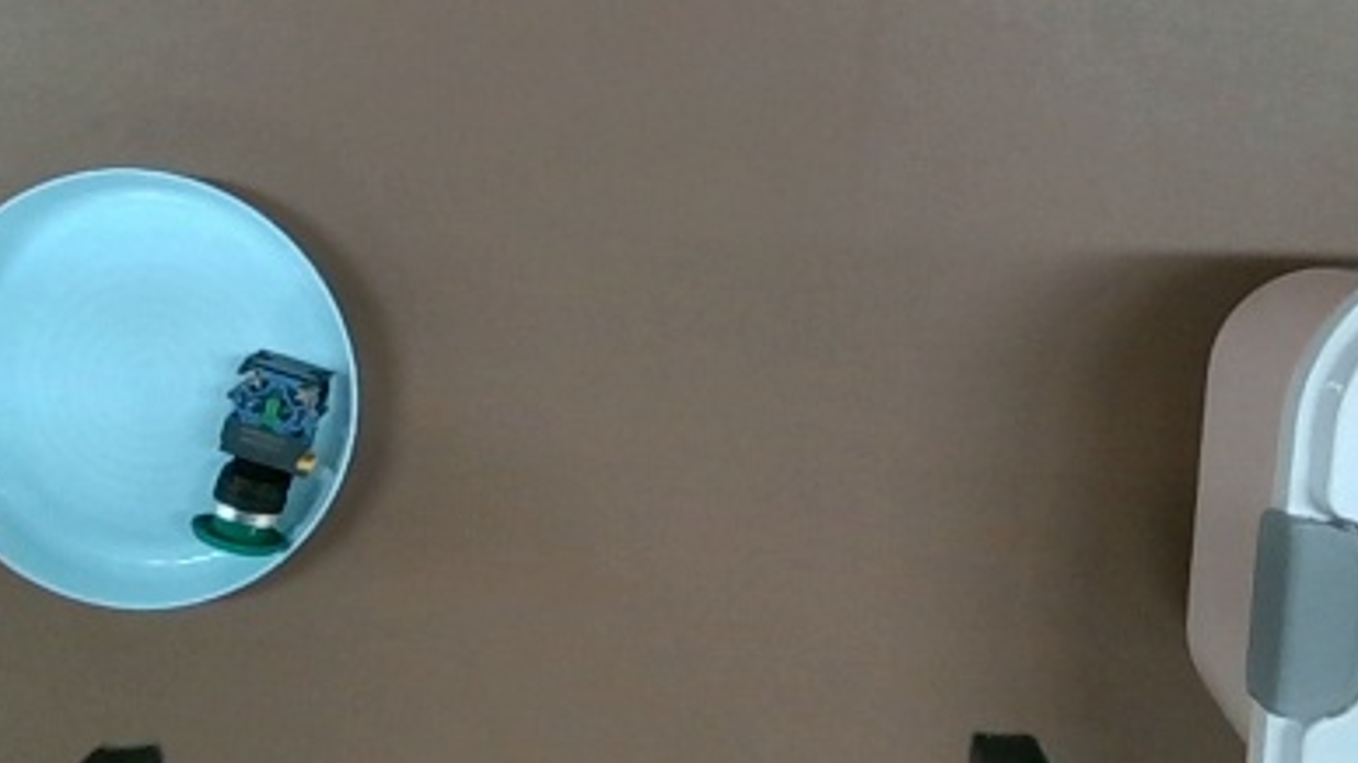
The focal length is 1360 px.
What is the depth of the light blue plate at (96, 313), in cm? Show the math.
Actual size ≈ 18.3 cm
Opposite edges: (133, 173), (133, 607)
Size in pixels = 607 − 173 = 434 px
Depth = focal length × actual size / size in pixels = 1360 × 18.3 / 434 = 57.3 cm
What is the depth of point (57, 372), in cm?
57.2
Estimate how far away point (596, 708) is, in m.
0.592
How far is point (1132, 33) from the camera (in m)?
0.560
